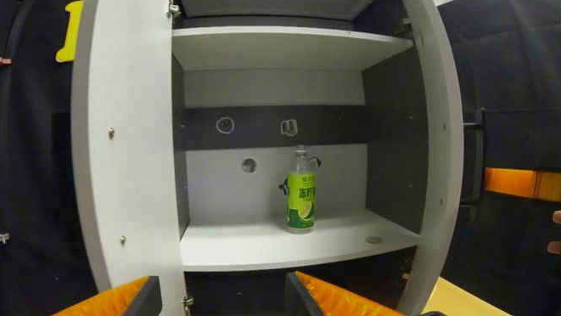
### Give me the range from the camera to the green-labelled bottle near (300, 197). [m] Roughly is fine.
0.59 metres

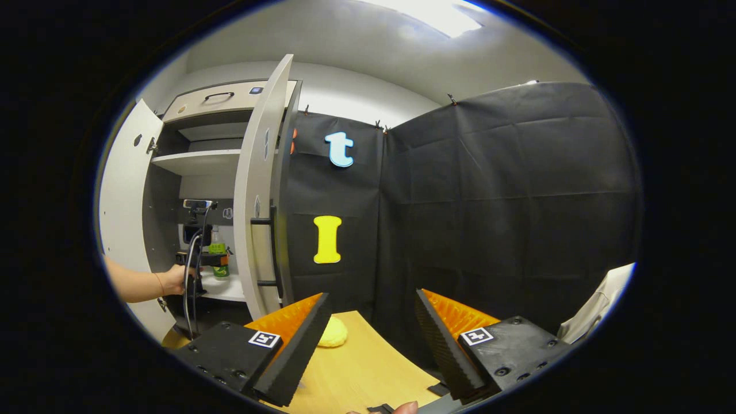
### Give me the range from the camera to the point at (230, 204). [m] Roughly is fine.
0.59 metres

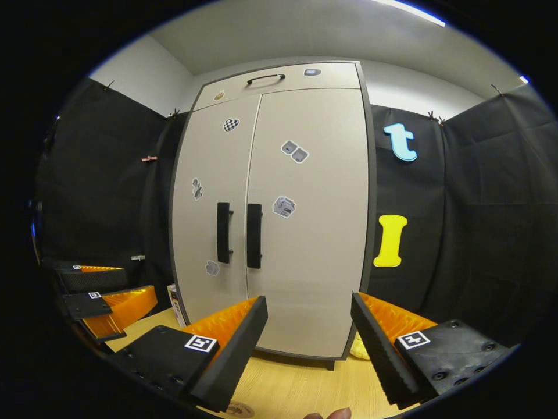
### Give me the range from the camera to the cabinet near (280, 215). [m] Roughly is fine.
0.38 metres

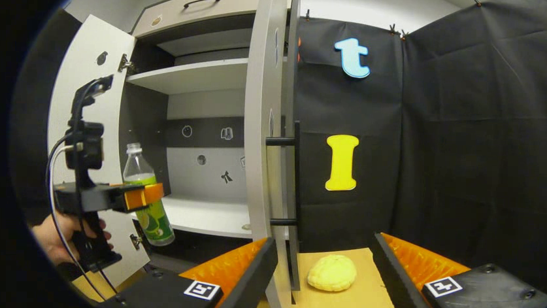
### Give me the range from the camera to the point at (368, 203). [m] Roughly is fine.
1.04 metres

